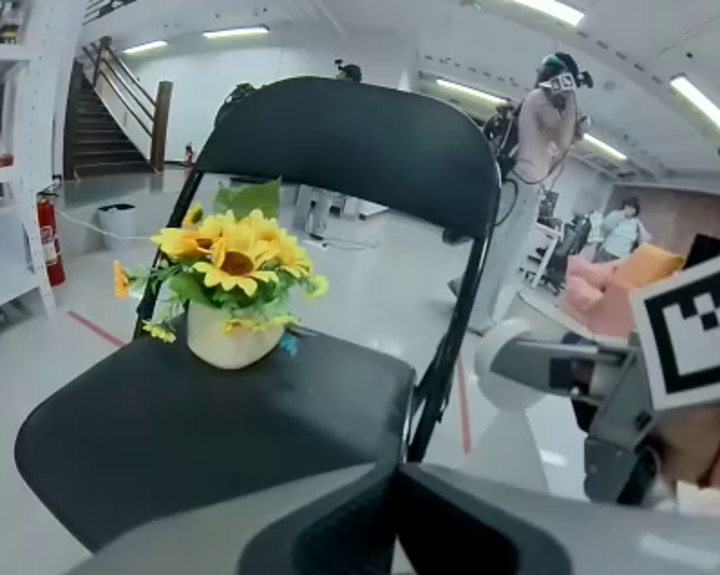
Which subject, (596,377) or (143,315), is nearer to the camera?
(596,377)

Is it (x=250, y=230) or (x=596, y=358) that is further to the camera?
(x=250, y=230)

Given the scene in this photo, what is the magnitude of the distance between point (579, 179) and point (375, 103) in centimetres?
591.9

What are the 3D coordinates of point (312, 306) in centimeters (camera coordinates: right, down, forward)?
(-24.7, 9.5, 140.1)

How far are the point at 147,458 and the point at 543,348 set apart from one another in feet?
1.104

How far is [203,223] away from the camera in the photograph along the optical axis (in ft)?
0.955

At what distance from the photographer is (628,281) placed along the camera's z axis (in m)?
1.496

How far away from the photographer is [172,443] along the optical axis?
0.205 meters

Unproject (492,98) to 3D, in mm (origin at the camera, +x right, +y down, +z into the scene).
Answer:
(2076, -3185, 3794)

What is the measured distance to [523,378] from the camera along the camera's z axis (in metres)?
0.165

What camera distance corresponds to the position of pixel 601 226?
2680 millimetres

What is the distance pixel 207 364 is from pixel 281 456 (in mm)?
158

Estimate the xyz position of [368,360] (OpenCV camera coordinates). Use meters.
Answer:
(0.011, 0.109, 0.395)

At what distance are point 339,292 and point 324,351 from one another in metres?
1.234

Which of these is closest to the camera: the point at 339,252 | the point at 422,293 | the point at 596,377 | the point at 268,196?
the point at 596,377

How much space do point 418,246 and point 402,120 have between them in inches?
122.19

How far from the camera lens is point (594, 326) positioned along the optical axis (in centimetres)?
131.5

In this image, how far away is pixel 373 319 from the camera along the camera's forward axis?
1410mm

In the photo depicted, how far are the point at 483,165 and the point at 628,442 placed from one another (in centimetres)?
33.8

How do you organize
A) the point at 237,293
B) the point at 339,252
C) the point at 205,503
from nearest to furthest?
the point at 205,503 < the point at 237,293 < the point at 339,252

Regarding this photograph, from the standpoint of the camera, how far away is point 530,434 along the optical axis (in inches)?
10.65

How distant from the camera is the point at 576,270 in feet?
5.375
